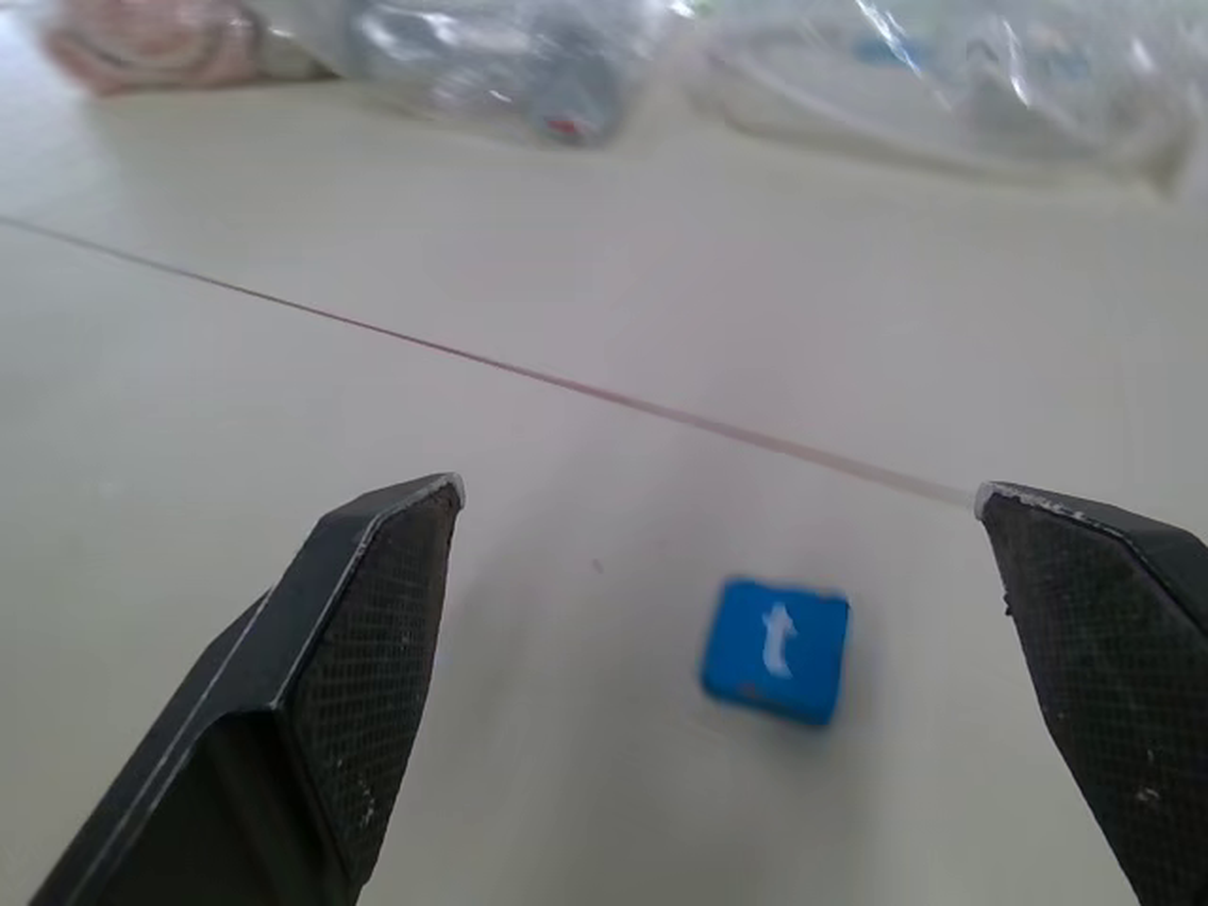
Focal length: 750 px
What's the blue block's width? I need it in centimeters. Answer in JSON.
Answer:
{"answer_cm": 2.7}
Depth estimate for the blue block, please. I need it in centimeters. Answer in JSON.
Answer:
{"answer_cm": 15.6}
